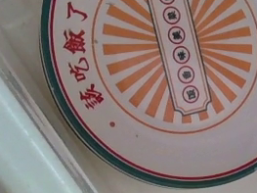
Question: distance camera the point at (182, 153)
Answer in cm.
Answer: ~23.6 cm

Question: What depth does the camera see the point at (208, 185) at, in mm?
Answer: ~230 mm

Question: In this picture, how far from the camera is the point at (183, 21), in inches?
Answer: ~9.8 in

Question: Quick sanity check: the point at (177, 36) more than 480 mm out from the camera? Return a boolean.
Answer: False

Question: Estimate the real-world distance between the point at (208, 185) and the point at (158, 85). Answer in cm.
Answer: ~6.9 cm

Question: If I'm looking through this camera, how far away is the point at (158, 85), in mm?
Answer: ~242 mm

